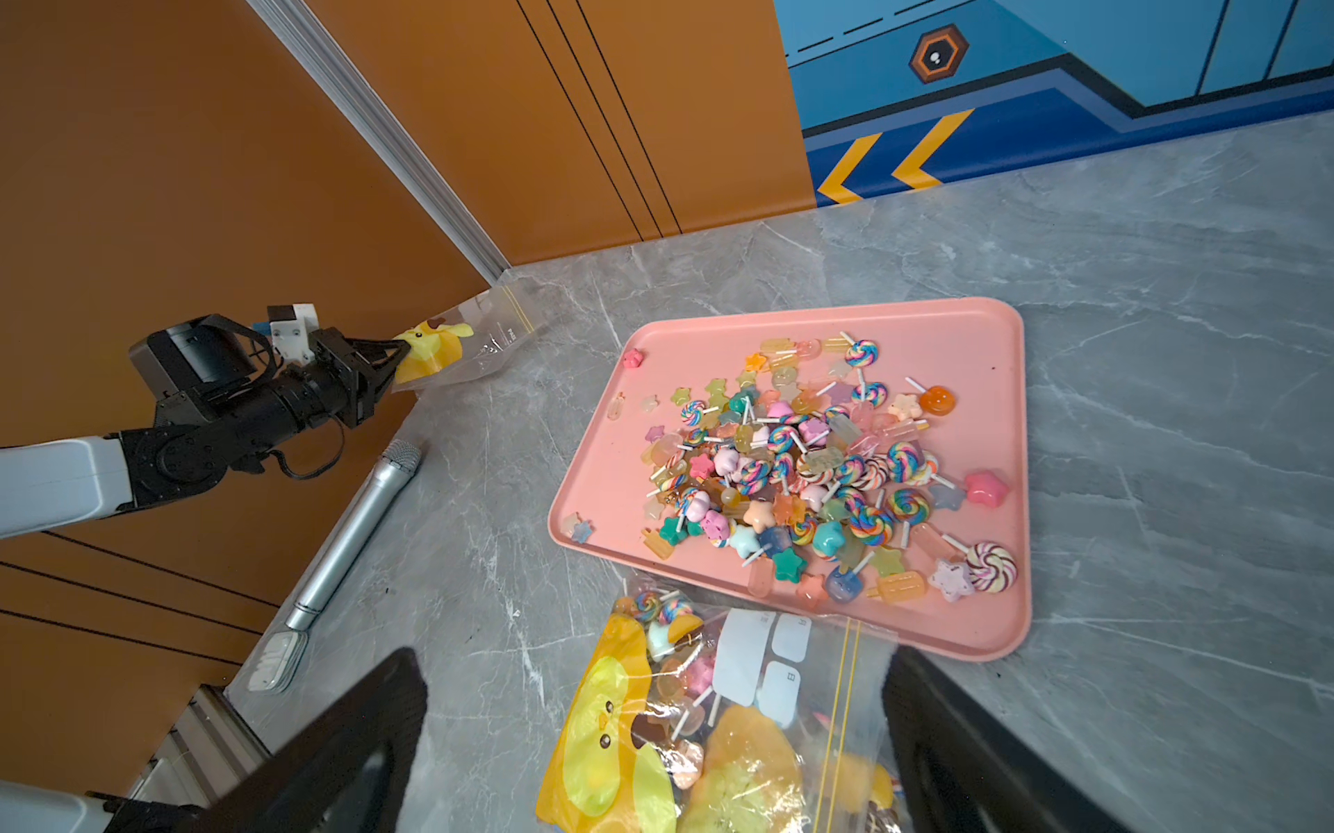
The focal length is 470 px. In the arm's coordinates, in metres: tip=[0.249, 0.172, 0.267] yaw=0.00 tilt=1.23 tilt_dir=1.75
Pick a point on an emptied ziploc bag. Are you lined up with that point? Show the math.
Emptied ziploc bag: pixel (725, 730)
Going straight down, the gripper lands at: (845, 781)
Gap right in the image ≈ -0.062 m
Gap up in the image ≈ 0.023 m
Image right, in the arm's axes = (cos(yaw), sin(yaw)) = (cos(0.00), sin(0.00)) = (1.000, 0.000)
Image up, in the arm's axes = (-sin(yaw), cos(yaw)) = (0.000, 1.000)
Move = gap right × image right + gap up × image up = -0.062 × (1.000, 0.000) + 0.023 × (0.000, 1.000) = (-0.062, 0.023) m
New position = tip + move = (0.249, 0.172) + (-0.062, 0.023) = (0.187, 0.195) m
Length of the move = √((-0.062)² + 0.023²) = 0.066 m
Lined up (within 0.02 m)? 0.066 ≥ 0.02, so no
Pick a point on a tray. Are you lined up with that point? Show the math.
Tray: pixel (947, 342)
Going straight down, the gripper lands at: (845, 781)
Gap right in the image ≈ 0.148 m
Gap up in the image ≈ 0.272 m
Image right, in the arm's axes = (cos(yaw), sin(yaw)) = (cos(0.00), sin(0.00)) = (1.000, 0.000)
Image up, in the arm's axes = (-sin(yaw), cos(yaw)) = (0.000, 1.000)
Move = gap right × image right + gap up × image up = 0.148 × (1.000, 0.000) + 0.272 × (0.000, 1.000) = (0.148, 0.272) m
New position = tip + move = (0.249, 0.172) + (0.148, 0.272) = (0.397, 0.444) m
Length of the move = √(0.148² + 0.272²) = 0.310 m
Lined up (within 0.02 m)? 0.310 ≥ 0.02, so no
